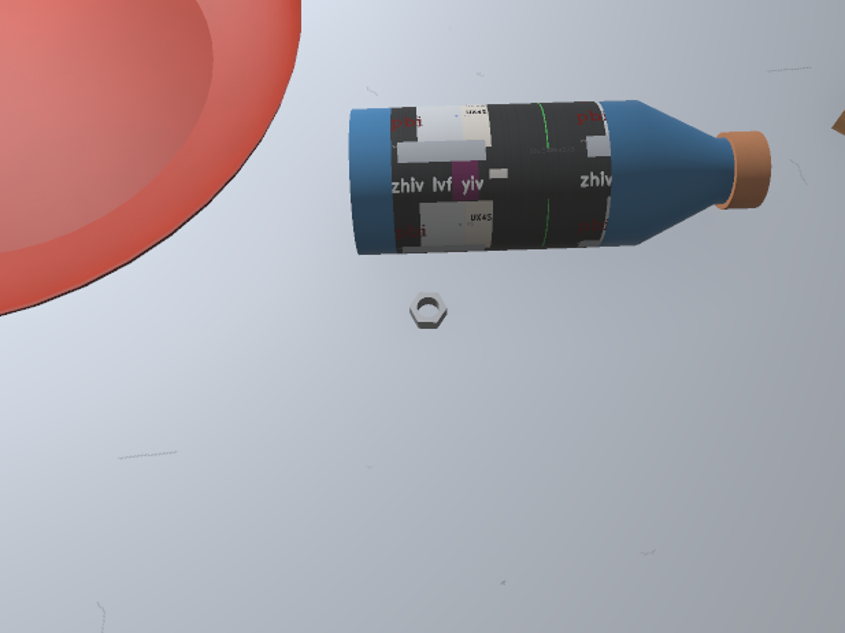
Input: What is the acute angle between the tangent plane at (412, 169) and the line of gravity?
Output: 65°
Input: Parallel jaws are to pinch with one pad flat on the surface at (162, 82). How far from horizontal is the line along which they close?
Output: 90°
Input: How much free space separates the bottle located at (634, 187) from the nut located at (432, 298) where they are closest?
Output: 1.5 cm
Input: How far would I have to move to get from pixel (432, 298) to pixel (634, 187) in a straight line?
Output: 8.7 cm
